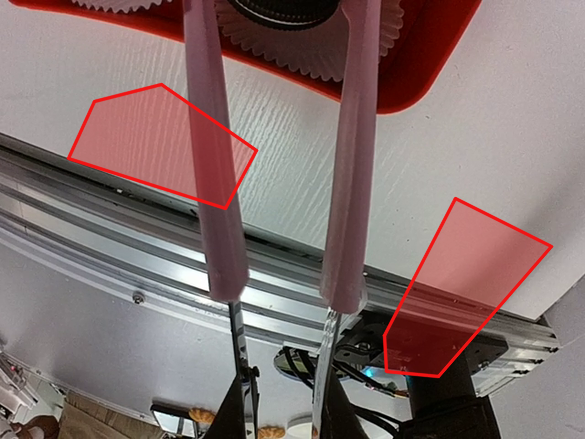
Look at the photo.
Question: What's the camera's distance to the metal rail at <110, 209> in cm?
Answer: ~20.1 centimeters

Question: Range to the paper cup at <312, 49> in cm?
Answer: ~11.7 centimeters

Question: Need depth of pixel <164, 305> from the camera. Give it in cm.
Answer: ~24.6 centimeters

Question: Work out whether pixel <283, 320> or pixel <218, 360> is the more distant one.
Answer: Pixel <218, 360>

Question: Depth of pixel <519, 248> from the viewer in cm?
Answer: ~21.0 centimeters

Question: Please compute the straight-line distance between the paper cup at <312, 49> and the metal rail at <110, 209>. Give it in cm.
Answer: ~17.2 centimeters

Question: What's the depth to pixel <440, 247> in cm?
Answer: ~21.4 centimeters

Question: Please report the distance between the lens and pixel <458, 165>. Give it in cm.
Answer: ~17.3 centimeters

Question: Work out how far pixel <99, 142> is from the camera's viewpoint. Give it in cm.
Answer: ~17.5 centimeters

